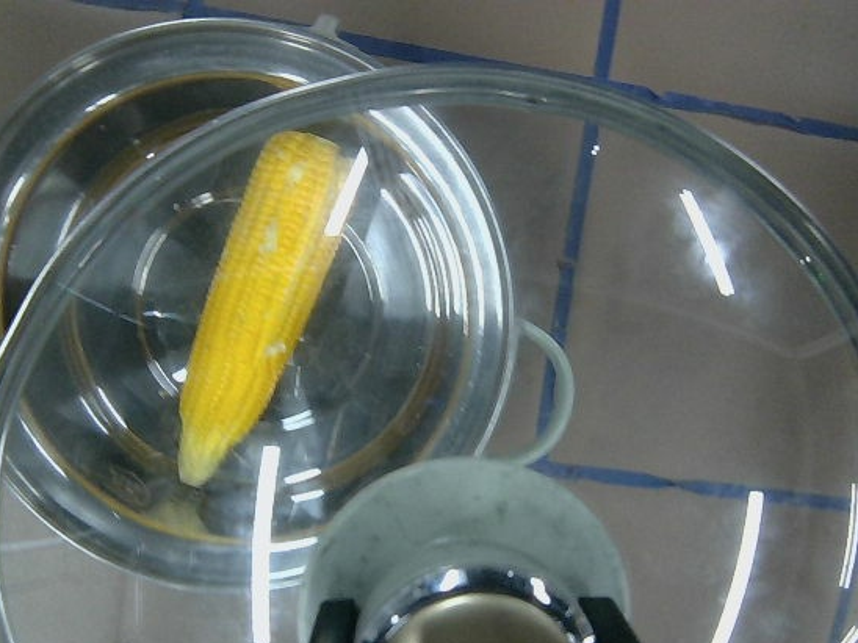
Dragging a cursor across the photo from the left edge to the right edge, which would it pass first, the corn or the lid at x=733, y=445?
the corn
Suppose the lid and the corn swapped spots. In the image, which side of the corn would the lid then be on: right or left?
left
